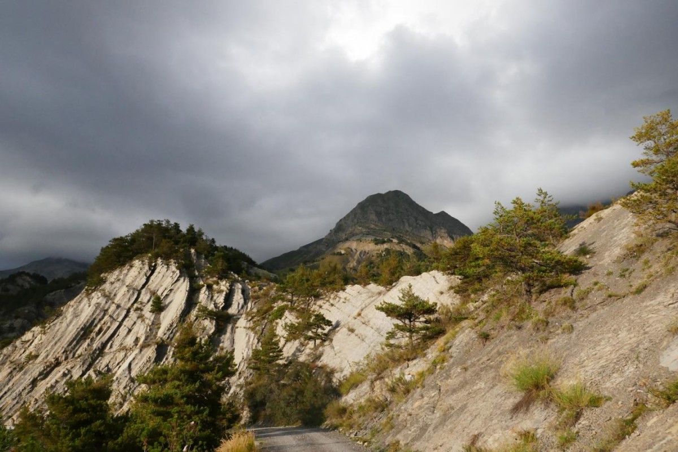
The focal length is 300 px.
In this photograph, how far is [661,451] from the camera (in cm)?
472

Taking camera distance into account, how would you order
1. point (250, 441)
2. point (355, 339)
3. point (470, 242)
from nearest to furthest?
point (250, 441), point (470, 242), point (355, 339)

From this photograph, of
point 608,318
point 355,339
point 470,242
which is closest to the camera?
point 608,318

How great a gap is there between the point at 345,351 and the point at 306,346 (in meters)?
8.23

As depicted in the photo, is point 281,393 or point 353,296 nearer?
point 281,393

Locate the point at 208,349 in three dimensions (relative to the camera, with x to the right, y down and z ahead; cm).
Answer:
(-793, 751, 1838)

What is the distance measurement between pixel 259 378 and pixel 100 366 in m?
27.3

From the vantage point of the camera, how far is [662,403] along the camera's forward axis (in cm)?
559

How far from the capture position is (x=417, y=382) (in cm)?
1700

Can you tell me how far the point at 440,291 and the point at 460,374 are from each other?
68.5ft

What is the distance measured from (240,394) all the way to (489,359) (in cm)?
3800

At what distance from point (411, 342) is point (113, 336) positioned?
53.4 metres

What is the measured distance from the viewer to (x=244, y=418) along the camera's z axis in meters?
36.2

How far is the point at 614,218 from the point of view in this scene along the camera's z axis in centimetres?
1906

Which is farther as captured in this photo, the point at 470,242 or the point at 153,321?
the point at 153,321

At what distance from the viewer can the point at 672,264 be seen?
10523mm

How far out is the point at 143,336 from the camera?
50.5m

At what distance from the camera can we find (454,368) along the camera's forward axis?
50.3 feet

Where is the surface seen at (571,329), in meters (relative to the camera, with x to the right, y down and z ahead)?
(8.46, 3.75, 10.98)

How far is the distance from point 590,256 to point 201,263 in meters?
67.1

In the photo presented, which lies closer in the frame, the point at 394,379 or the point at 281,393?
the point at 394,379

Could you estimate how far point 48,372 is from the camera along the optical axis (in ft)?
156

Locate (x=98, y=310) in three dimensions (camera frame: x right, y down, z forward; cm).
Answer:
(-4295, 1505, 5381)
